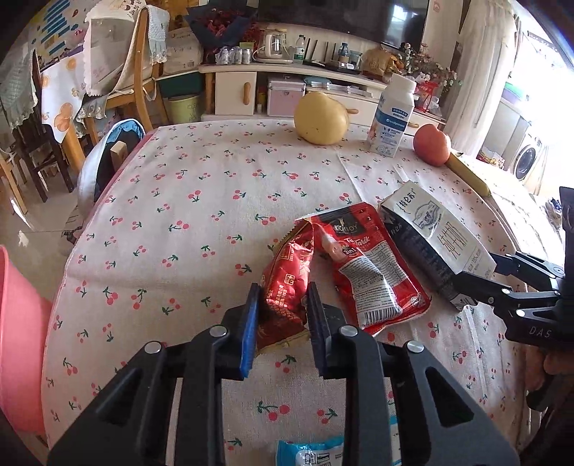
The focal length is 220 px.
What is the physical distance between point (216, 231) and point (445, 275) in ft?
0.66

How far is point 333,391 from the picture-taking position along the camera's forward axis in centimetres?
10.8

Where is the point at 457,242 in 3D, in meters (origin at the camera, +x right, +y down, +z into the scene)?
(0.158, 0.008, 0.154)

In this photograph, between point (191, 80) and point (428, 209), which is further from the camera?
point (191, 80)

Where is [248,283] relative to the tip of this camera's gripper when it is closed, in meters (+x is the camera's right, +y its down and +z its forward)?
(-0.025, 0.000, 0.022)

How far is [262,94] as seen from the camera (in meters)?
1.14

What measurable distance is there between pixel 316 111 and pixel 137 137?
0.39 metres

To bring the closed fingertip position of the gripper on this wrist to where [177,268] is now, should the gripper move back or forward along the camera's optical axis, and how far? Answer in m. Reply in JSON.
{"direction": "forward", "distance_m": 0.023}

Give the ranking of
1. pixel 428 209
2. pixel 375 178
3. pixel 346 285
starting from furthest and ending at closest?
pixel 375 178, pixel 428 209, pixel 346 285

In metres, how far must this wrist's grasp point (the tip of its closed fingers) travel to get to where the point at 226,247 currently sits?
0.07

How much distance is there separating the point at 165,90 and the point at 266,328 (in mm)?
1544

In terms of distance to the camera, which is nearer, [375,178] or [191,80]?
[375,178]

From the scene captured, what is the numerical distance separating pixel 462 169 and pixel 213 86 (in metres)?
1.31

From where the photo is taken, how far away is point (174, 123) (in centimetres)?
125.1

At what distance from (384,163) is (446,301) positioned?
0.21 meters

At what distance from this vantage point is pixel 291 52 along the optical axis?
1066 millimetres

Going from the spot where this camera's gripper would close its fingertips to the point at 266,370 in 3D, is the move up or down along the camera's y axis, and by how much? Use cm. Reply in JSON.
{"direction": "down", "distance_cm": 4.8}

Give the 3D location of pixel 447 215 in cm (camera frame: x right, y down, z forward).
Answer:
(15.7, -1.8, 16.8)

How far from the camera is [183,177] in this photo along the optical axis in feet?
0.74

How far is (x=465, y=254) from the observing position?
0.15 metres

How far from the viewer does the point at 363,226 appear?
7.08 inches

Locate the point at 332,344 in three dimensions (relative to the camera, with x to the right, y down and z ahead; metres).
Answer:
(0.018, 0.040, 0.071)

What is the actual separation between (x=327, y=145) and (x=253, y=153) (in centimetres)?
11.2

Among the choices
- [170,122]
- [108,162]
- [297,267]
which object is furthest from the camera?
[170,122]

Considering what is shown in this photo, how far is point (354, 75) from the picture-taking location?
109.6 cm

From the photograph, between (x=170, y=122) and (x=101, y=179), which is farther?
(x=170, y=122)

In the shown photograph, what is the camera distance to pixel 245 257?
0.17 meters
